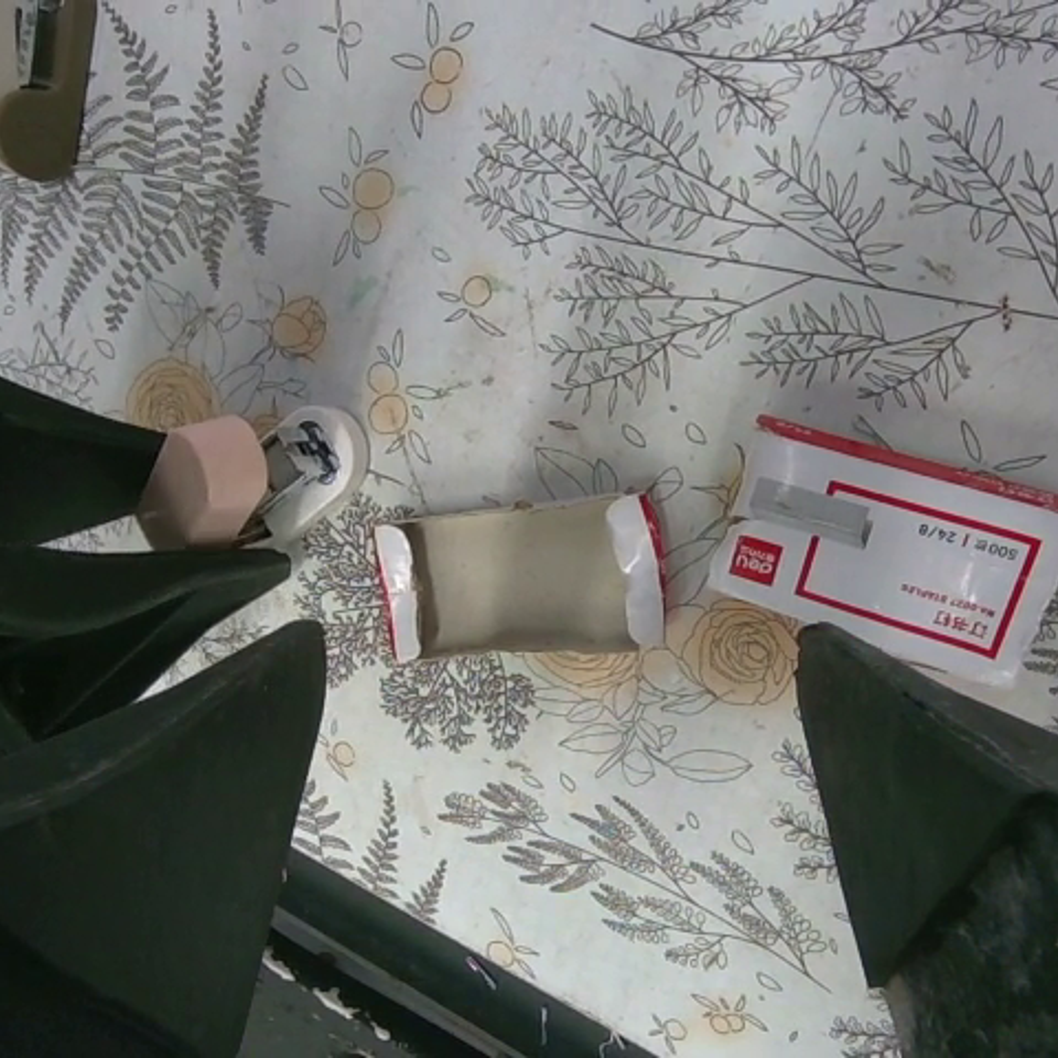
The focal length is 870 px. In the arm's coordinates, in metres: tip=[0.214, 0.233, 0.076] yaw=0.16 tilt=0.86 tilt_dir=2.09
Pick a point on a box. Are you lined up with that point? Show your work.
Box: pixel (935, 560)
Spot straight below the gripper: (661, 595)
Gap right in the picture ~ 0.059 m
Gap up in the picture ~ 0.011 m
Picture right, in the arm's axes = (cos(yaw), sin(yaw)) = (cos(0.16), sin(0.16)) = (0.987, 0.159)
Picture up, in the arm's axes = (-sin(yaw), cos(yaw)) = (-0.159, 0.987)
Move = gap right * picture right + gap up * picture up = 0.059 * (0.987, 0.159) + 0.011 * (-0.159, 0.987) = (0.056, 0.020) m
New position = tip + move = (0.214, 0.233) + (0.056, 0.020) = (0.270, 0.253) m
Length of the move = sqrt(0.056**2 + 0.020**2) = 0.059 m
Lined up (within 0.02 m)? 0.059 >= 0.02, so no
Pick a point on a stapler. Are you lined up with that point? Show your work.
Stapler: pixel (5, 65)
Spot straight below the gripper: (661, 595)
Gap right in the picture ~ -0.191 m
Gap up in the picture ~ 0.147 m
Picture right, in the arm's axes = (cos(yaw), sin(yaw)) = (cos(0.16), sin(0.16)) = (0.987, 0.159)
Picture up, in the arm's axes = (-sin(yaw), cos(yaw)) = (-0.159, 0.987)
Move = gap right * picture right + gap up * picture up = -0.191 * (0.987, 0.159) + 0.147 * (-0.159, 0.987) = (-0.212, 0.115) m
New position = tip + move = (0.214, 0.233) + (-0.212, 0.115) = (0.002, 0.348) m
Length of the move = sqrt((-0.212)**2 + 0.115**2) = 0.241 m
Lined up (within 0.02 m)? 0.241 >= 0.02, so no
